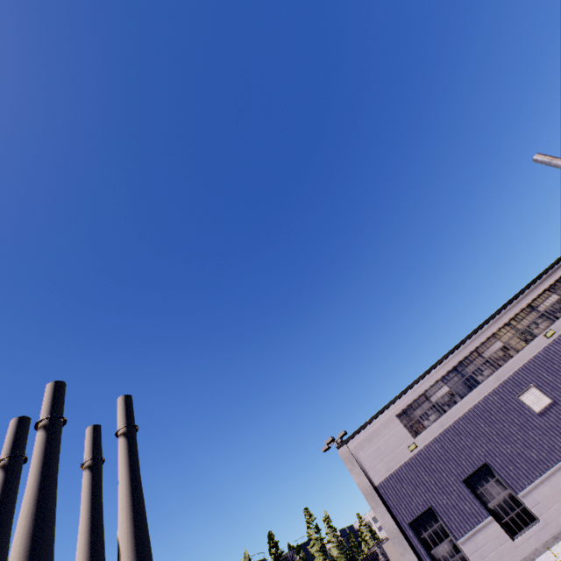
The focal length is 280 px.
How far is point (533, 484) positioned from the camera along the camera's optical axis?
498 inches

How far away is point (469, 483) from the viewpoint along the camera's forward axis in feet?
45.5

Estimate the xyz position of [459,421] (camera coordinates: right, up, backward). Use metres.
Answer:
(9.63, -7.56, -15.07)

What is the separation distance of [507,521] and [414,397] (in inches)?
240

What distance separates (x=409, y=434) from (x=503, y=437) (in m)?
4.34

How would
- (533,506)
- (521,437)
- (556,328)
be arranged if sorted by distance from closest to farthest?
(533,506) < (521,437) < (556,328)

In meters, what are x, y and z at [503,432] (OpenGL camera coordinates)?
(11.11, -7.57, -13.97)

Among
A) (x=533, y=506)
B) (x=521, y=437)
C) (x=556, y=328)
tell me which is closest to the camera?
(x=533, y=506)

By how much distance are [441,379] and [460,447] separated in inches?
137

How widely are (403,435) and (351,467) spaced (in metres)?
3.65

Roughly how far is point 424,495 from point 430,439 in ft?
8.72

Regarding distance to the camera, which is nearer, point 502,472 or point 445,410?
point 502,472

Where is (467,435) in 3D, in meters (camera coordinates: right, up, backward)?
(9.76, -8.07, -14.63)

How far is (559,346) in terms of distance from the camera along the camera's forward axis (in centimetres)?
1437

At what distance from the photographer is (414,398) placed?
16688mm

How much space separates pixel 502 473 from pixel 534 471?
4.10 feet

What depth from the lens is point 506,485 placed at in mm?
13117

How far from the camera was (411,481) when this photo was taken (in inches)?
588

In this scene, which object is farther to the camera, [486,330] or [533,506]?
[486,330]

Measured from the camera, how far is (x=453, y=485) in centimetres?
1402

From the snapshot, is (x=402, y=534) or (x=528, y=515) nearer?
(x=528, y=515)

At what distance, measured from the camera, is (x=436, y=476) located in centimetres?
1451

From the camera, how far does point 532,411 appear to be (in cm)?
1377
